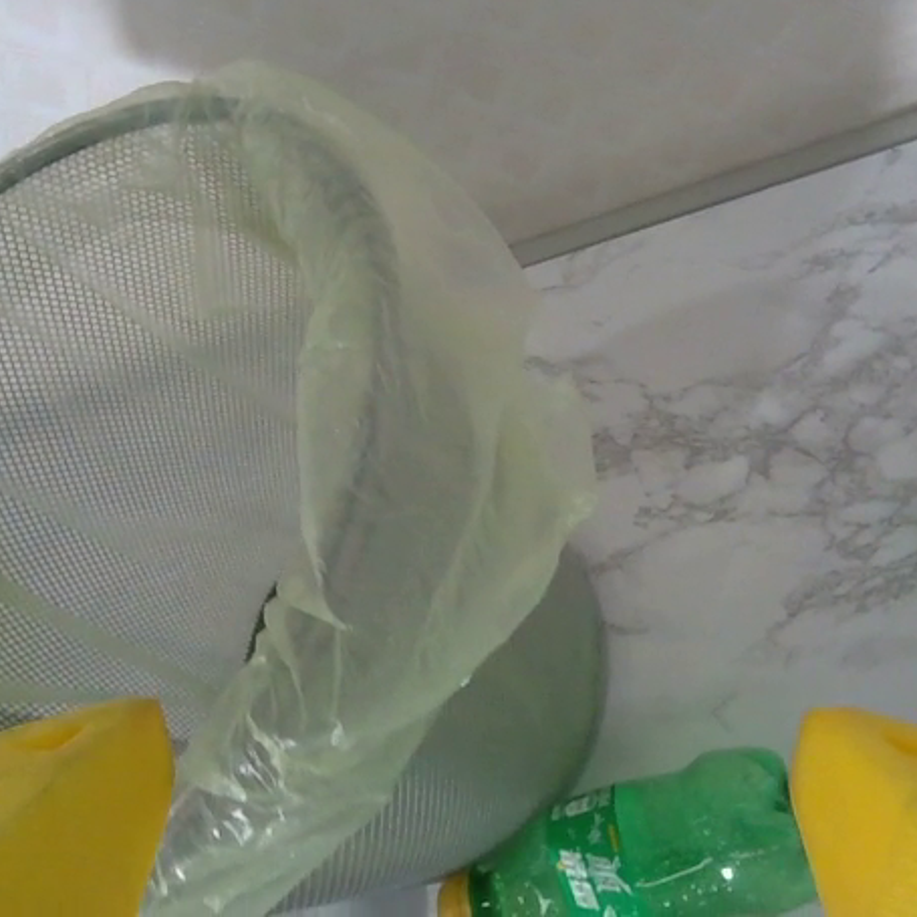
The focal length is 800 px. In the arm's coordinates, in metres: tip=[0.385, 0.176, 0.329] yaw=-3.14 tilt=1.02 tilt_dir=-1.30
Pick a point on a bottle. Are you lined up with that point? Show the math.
Bottle: pixel (700, 841)
Where the gripper would land, going straight down: (757, 862)
Gap right in the image ≈ -0.019 m
Gap up in the image ≈ 0.007 m
Image right, in the arm's axes = (cos(yaw), sin(yaw)) = (cos(-3.14), sin(-3.14)) = (-1.000, -0.002)
Image up, in the arm's axes = (-sin(yaw), cos(yaw)) = (0.002, -1.000)
Move = gap right · image right + gap up · image up = -0.019 · (-1.000, -0.002) + 0.007 · (0.002, -1.000) = (0.019, -0.007) m
Goal = tip + move = (0.385, 0.176) + (0.019, -0.007) = (0.404, 0.169) m
Length of the move = √(0.019² + (-0.007)²) = 0.02025 m
Lined up (within 0.02 m)? 0.02025 ≥ 0.02, so no
